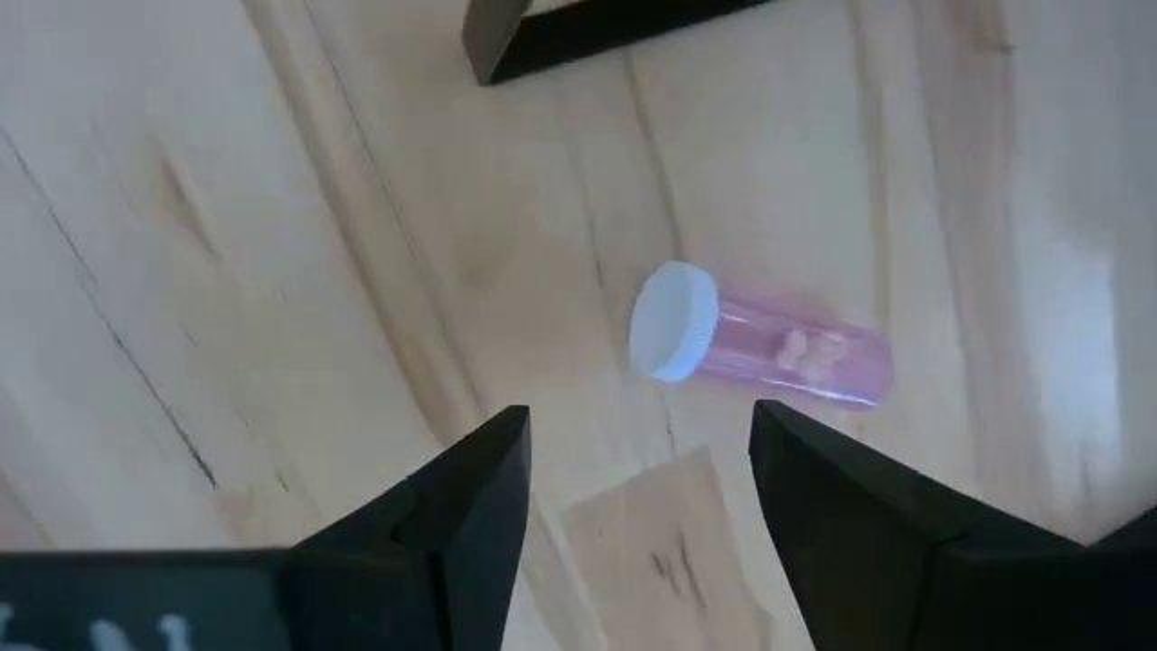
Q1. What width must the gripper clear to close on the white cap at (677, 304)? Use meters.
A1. My estimate is 0.021 m.

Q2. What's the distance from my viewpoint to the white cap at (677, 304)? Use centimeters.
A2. The camera is 14.5 cm from the white cap at (677, 304).

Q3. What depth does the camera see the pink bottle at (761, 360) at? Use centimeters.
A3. That's 15.5 cm.

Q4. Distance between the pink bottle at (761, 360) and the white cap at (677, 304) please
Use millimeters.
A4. approx 30 mm

